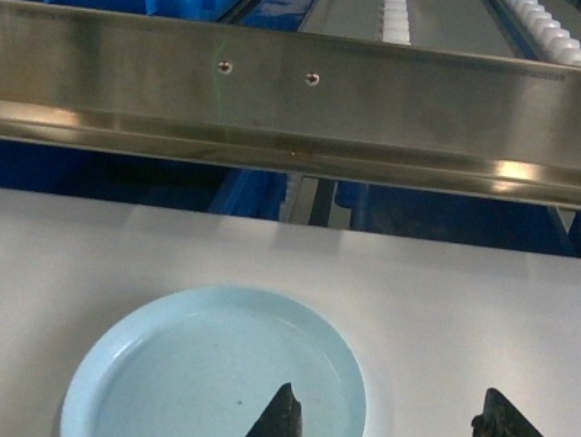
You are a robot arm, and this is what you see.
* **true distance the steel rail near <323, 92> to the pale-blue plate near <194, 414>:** 22.3 cm
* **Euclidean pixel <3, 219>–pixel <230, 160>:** 21.2 cm
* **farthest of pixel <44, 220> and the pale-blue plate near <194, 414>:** Pixel <44, 220>
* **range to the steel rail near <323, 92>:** 38.8 cm
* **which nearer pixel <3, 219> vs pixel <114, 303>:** Pixel <114, 303>
